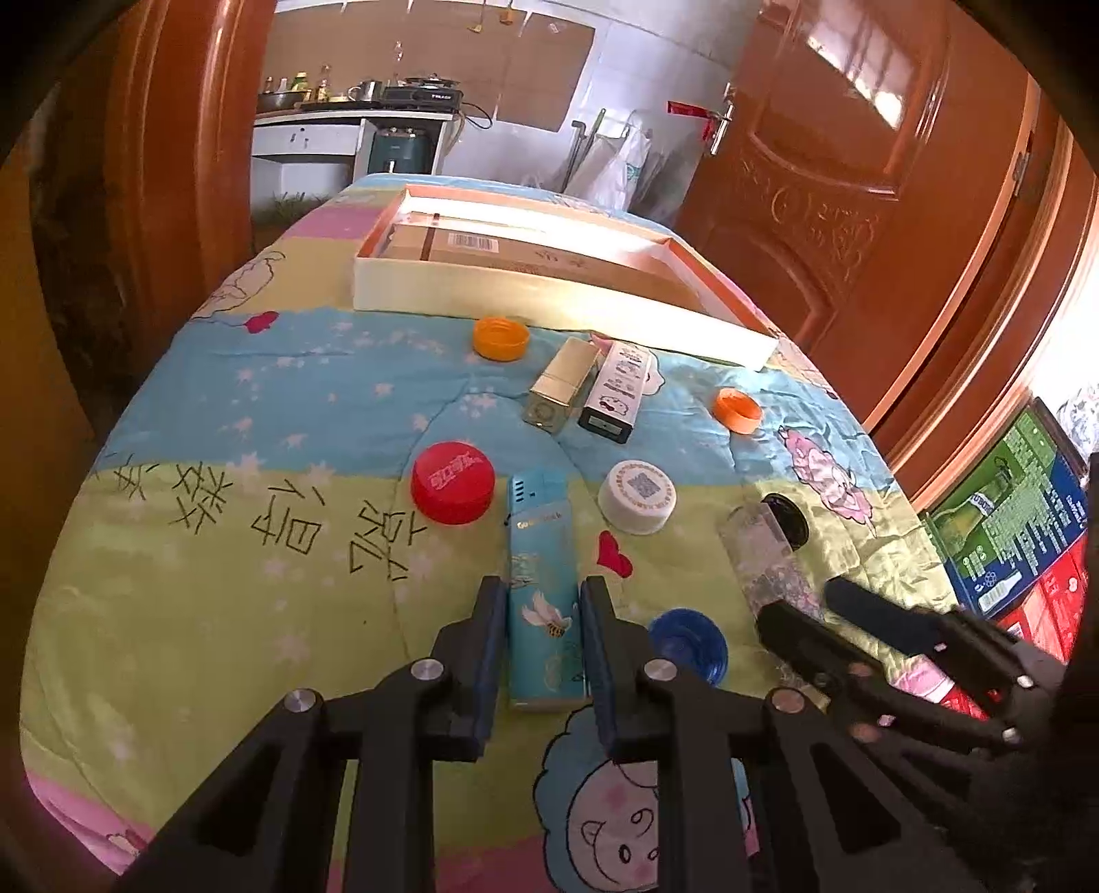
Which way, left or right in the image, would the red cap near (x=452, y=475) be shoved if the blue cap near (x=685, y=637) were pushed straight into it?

left

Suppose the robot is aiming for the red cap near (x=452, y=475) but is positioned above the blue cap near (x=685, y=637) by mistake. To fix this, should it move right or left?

left

